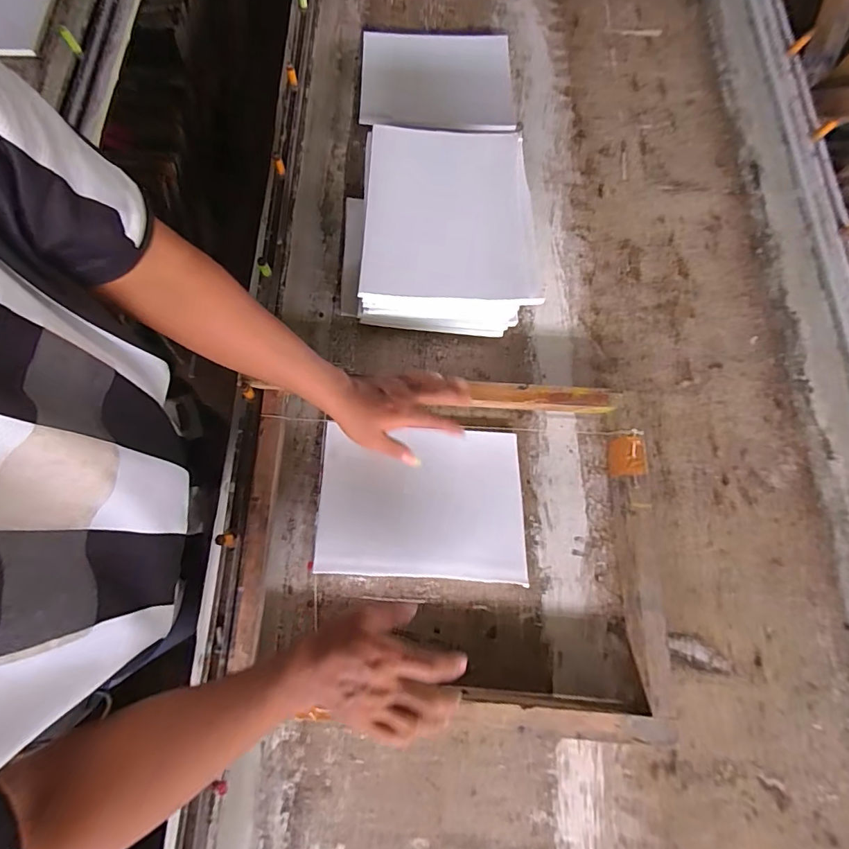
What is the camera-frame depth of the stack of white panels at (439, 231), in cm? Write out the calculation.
Edges: (452, 132), (452, 332)
Actual size across the view ~ 29.9 cm
Apparent size = 332 - 132 = 200 px
Focal length ~ 460 px
Distance from the camera = focal length * actual size / apparent size = 460 * 29.9 / 200 = 68.8 cm
